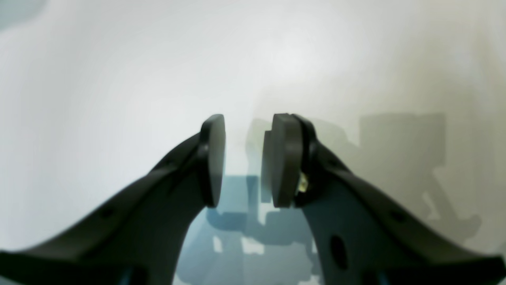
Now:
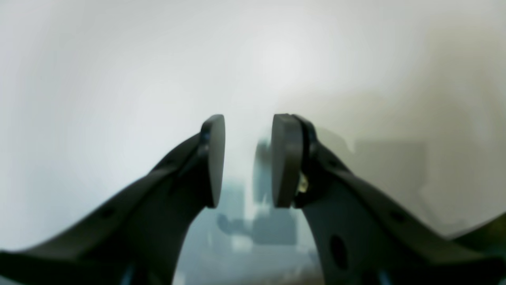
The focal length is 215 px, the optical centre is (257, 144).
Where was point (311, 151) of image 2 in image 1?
on the gripper
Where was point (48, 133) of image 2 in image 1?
hidden
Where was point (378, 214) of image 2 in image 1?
on the gripper
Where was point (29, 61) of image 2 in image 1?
[35, 176]
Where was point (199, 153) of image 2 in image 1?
on the gripper
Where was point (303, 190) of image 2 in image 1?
on the gripper
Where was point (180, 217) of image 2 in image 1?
on the gripper
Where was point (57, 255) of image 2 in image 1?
on the gripper
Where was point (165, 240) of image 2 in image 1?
on the gripper
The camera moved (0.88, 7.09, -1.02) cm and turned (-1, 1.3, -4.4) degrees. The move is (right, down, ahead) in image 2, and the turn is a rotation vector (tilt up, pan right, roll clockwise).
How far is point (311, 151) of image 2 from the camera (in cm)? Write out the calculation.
Same point in image 1: it moves with the camera, so can't triangulate
Depth by eye ≈ 8.7 cm
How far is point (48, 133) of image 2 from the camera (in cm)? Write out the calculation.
Same point in image 1: hidden, so can't triangulate
Depth by eye ≈ 16.3 cm
